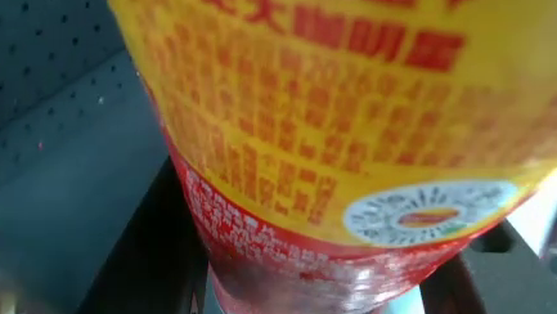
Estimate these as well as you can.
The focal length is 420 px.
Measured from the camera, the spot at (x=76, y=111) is 39 cm away.
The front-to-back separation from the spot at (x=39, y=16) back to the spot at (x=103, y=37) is 6 cm.
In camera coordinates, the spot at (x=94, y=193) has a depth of 37 cm.
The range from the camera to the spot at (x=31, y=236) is 34 cm.
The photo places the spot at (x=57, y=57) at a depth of 35 cm.
